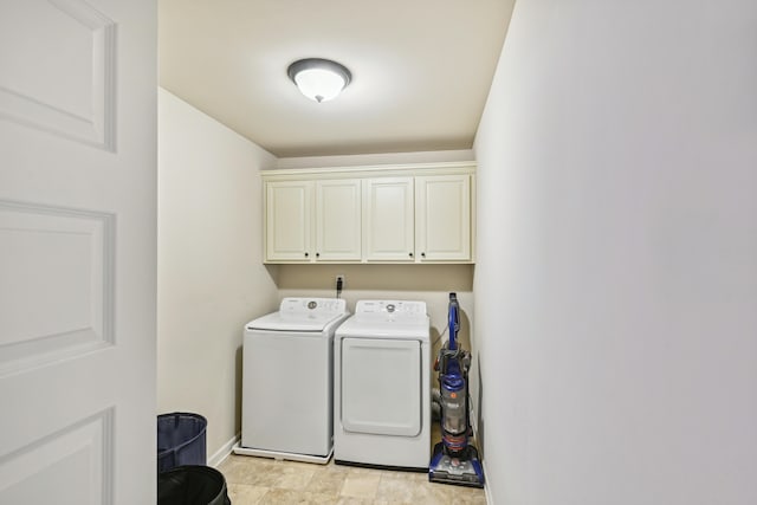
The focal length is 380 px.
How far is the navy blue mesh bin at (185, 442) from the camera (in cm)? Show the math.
Opposite edges: (178, 412), (178, 467)
True span ≈ 30.8 cm
Span in pixels = 467 − 412 = 55 px
Depth = focal length × true span / span in pixels = 380 × 30.8 / 55 = 212.8 cm
